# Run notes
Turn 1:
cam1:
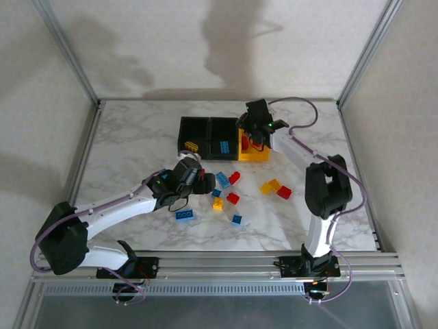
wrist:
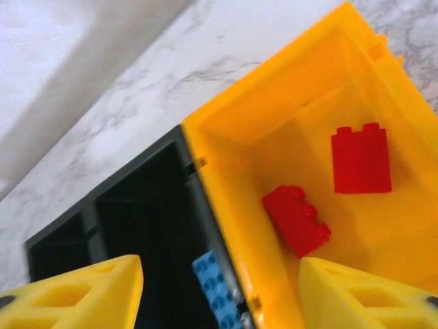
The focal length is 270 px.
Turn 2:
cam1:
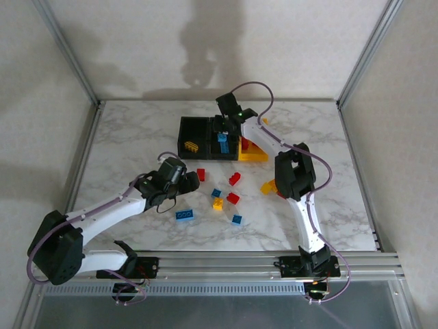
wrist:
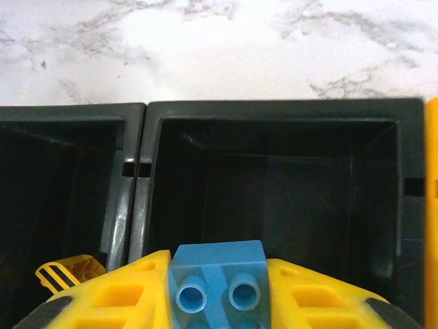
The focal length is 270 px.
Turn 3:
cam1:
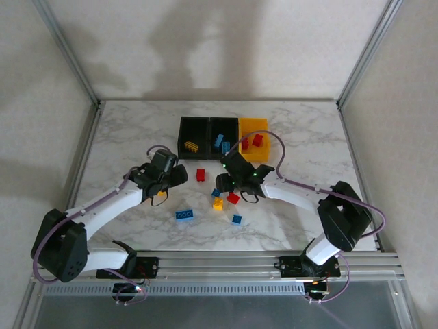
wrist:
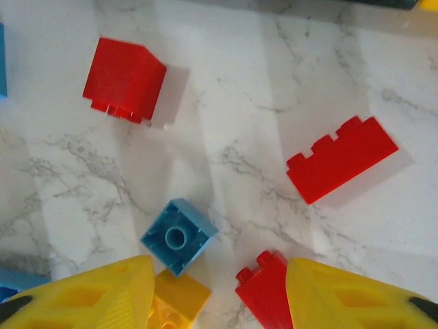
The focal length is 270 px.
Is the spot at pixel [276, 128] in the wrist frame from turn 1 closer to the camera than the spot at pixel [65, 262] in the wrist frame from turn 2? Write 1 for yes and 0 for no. 0
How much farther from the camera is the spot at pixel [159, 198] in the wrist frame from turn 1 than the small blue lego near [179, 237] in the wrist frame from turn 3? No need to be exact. 13 cm.
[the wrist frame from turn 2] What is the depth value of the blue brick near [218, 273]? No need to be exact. 8 cm.
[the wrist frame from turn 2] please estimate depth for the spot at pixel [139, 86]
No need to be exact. 23 cm.
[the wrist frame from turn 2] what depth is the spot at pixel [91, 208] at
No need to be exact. 22 cm.
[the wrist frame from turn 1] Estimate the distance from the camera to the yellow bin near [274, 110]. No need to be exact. 20 cm.
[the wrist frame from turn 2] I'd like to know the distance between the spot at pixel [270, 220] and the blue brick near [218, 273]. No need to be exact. 11 cm.
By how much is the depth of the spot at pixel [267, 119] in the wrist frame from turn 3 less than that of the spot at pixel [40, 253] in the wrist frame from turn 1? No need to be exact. 12 cm.
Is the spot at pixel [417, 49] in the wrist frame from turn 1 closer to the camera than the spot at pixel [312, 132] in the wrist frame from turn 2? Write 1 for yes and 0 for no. 0
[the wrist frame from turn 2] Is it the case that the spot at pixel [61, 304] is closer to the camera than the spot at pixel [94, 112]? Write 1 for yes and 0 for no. 1
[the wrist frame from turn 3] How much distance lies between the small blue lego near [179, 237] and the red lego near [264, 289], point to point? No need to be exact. 6 cm.
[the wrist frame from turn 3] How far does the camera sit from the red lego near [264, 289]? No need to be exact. 15 cm.
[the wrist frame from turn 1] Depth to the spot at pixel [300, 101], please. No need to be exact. 20 cm.
